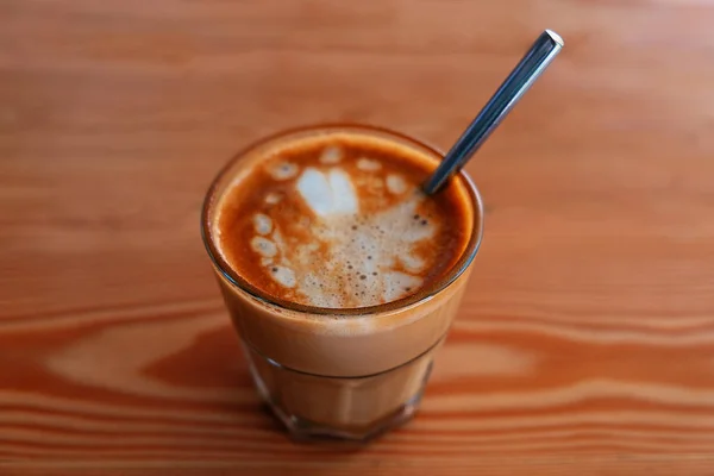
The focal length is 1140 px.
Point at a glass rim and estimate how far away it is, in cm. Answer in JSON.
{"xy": [332, 311], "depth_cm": 33.0}
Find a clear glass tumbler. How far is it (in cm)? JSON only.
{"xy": [342, 342], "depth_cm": 34.1}
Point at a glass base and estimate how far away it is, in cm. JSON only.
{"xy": [340, 398], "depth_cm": 37.7}
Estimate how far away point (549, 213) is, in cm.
45.3
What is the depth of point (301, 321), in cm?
33.6
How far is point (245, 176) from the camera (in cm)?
38.6
